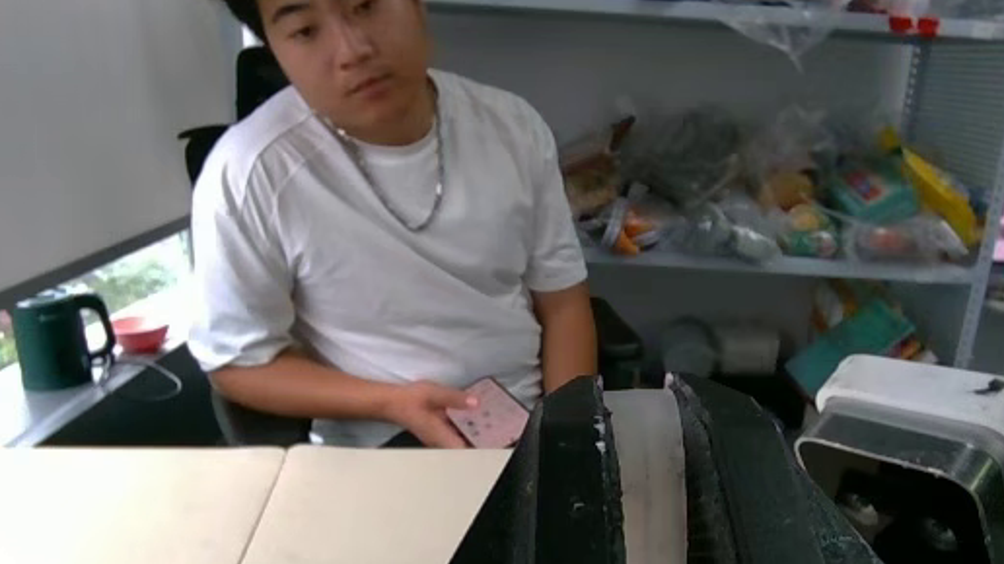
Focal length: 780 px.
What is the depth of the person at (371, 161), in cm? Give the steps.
True span ≈ 40.3 cm
Edge pixels: (207, 161), (557, 161)
Span in pixels = 557 - 207 = 350 px
Distance = focal length × true span / span in pixels = 780 × 40.3 / 350 = 89.8 cm
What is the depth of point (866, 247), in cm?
156.9
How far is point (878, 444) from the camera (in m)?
0.150
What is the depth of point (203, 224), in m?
0.838
